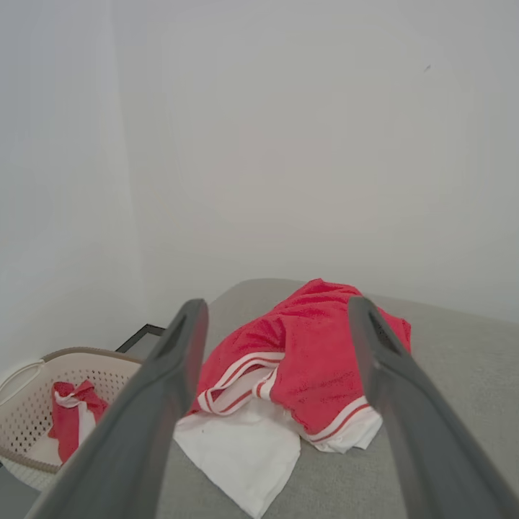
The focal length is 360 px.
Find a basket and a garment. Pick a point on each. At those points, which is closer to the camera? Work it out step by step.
Basket: pixel (11, 426), depth ≈ 60.3 cm
Garment: pixel (280, 383), depth ≈ 28.0 cm
Depths: 28.0 < 60.3
Closer: garment
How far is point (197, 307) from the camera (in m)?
0.09
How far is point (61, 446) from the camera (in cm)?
63.9
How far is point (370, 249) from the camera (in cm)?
68.7
